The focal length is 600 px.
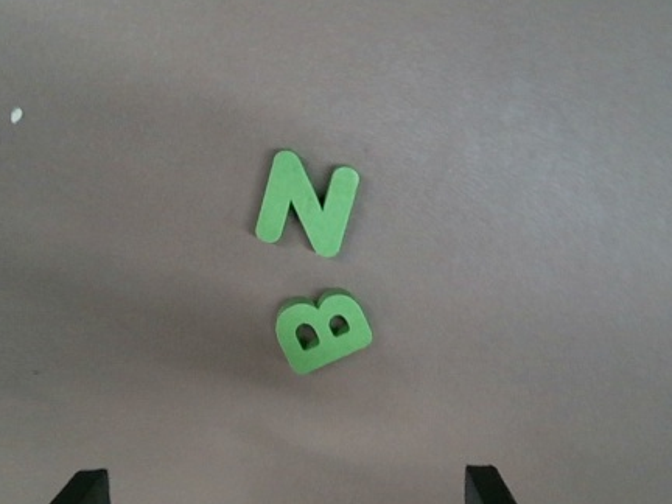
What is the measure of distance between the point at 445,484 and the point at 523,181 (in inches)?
4.78

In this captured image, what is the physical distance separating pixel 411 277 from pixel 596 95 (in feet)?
0.299

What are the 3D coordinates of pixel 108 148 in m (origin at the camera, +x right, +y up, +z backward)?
(-0.077, 0.035, -0.203)

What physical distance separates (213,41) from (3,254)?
10.4cm

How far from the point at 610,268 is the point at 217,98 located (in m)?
0.156

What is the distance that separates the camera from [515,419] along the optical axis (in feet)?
0.768

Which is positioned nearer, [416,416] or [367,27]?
[367,27]

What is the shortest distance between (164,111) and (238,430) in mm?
119

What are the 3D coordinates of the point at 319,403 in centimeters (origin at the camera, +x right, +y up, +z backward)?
(-0.6, -5.7, -22.6)

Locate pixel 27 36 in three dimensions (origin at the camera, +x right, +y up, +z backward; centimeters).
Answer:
(-10.1, 7.0, -19.4)

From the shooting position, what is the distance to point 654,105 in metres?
0.215

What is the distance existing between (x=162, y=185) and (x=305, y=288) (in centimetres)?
6.2

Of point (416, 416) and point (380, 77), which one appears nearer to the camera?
point (380, 77)

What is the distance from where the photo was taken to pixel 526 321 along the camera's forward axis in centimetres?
22.7

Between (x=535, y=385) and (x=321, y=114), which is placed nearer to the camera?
(x=321, y=114)

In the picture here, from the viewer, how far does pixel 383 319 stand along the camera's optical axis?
0.729 feet

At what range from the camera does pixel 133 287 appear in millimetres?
212

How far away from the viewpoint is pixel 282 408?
0.226 meters

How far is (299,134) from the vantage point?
8.16 inches

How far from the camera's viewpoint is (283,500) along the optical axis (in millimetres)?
233

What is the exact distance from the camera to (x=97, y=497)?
139 mm
